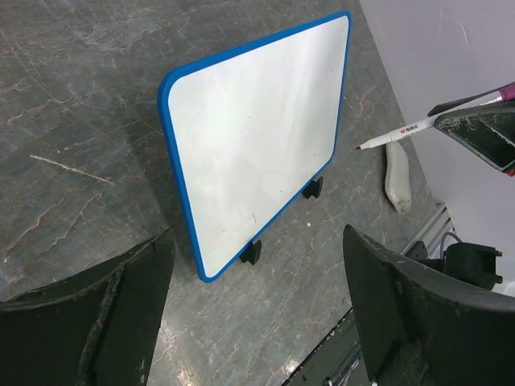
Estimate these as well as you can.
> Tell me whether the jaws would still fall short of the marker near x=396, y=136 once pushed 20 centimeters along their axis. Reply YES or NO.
NO
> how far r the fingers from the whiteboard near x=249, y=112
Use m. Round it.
0.16 meters
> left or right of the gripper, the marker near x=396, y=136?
Right
